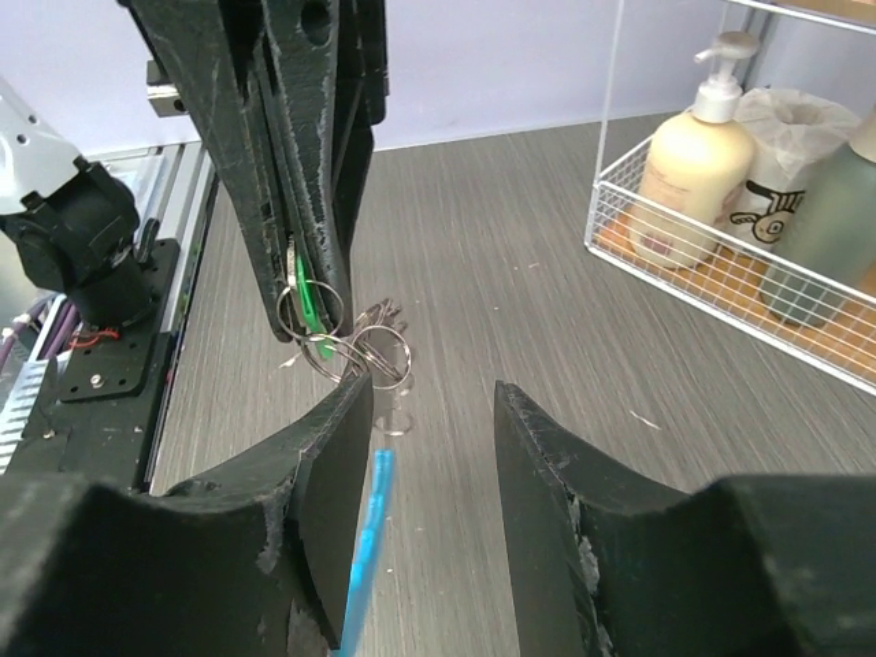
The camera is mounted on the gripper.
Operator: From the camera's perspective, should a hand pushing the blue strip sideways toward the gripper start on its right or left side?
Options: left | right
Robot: left
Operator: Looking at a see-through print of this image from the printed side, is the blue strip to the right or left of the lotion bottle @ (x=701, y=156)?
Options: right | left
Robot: left
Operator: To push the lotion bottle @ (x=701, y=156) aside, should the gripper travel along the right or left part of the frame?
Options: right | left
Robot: right
